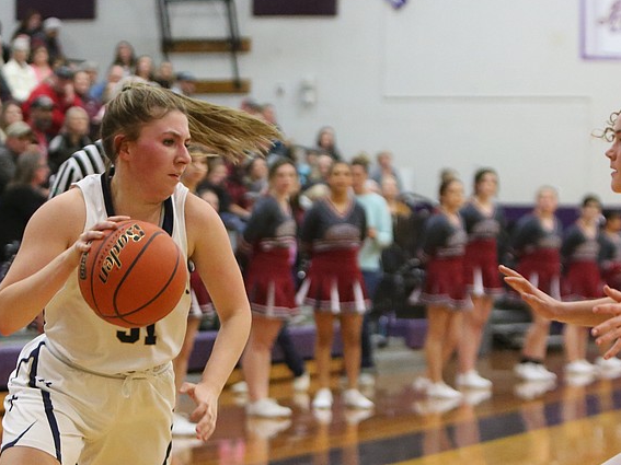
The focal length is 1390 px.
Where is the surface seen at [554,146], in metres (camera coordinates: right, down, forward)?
(3.21, -1.13, 18.66)

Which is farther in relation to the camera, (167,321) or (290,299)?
(290,299)

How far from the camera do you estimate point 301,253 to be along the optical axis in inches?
433

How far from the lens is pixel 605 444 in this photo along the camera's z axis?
8.36 m

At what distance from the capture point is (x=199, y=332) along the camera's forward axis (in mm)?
10763

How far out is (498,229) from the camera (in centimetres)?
1184

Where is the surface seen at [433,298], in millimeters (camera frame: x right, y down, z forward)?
(947, 511, 10834)

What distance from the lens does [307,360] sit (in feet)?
41.5

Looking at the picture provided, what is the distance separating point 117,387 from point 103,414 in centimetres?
7

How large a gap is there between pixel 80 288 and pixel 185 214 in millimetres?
427

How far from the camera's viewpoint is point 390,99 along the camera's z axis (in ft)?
62.1

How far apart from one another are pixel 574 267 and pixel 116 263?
33.9ft

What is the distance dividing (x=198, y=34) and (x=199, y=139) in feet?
51.5

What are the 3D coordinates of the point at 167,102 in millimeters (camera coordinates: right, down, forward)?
(-356, -323, 3450)

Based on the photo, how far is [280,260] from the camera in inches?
373

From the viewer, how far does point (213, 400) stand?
3.31 m

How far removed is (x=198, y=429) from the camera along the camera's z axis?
3.25m

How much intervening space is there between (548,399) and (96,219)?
8059mm

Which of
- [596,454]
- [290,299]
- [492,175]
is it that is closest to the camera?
[596,454]

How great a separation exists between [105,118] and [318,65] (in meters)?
15.7

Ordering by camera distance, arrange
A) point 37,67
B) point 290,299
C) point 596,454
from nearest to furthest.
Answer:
point 596,454 < point 290,299 < point 37,67

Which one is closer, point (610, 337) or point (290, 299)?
point (610, 337)

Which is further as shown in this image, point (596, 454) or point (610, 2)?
point (610, 2)
